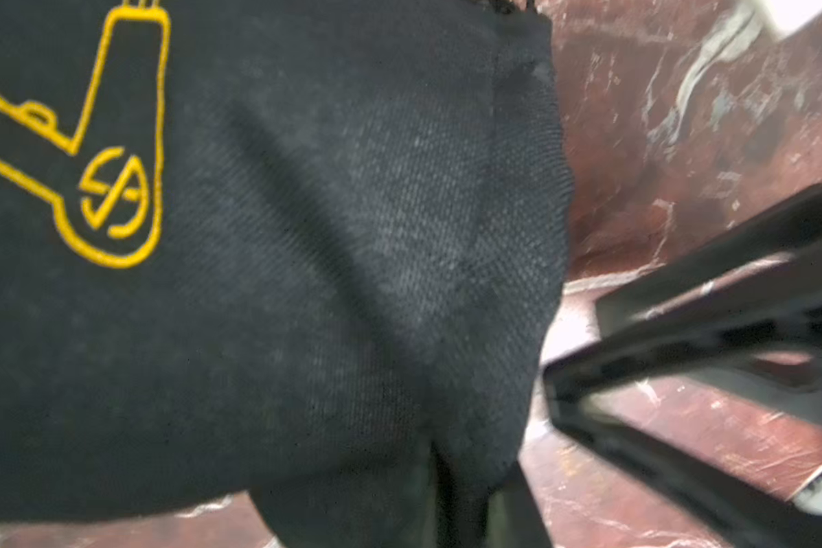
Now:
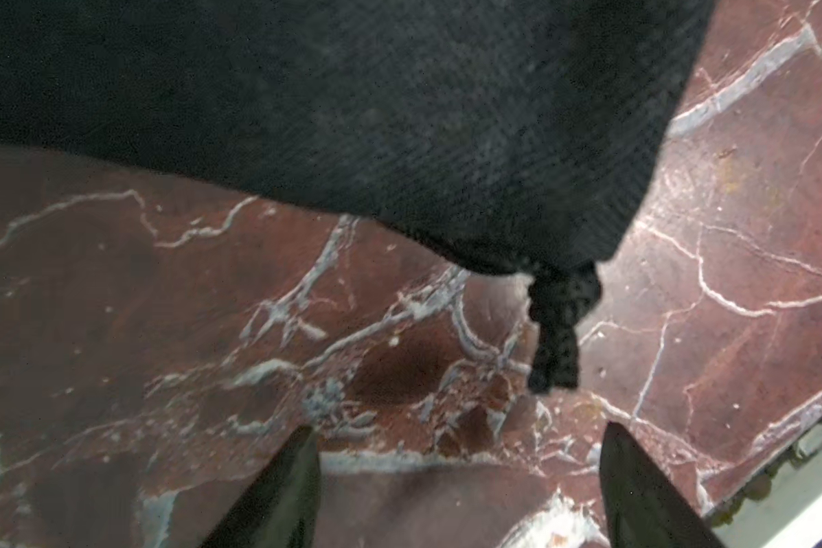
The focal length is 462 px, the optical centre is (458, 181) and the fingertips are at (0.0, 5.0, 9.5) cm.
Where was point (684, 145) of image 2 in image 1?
[538, 445]
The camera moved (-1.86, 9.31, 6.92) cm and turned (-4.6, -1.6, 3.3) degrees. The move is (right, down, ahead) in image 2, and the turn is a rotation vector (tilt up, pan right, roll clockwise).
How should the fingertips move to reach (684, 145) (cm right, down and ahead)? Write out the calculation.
Same point in image 1: (538, 445)
Lens distortion: small, but non-square pixels can throw off triangulation
Depth by eye ~ 12.7 cm
Right of the camera = (x - centre x) * depth / focal length = (684 - 458) * 12.7 / 462 = 6.2 cm
Down from the camera = (y - centre y) * depth / focal length = (145 - 181) * 12.7 / 462 = -1.0 cm
From the fingertips = (right, down, depth) - fingertips = (6.2, -1.0, 12.7) - (0.0, 5.0, 9.5) = (6.2, -6.0, 3.2) cm
Between the fingers? no
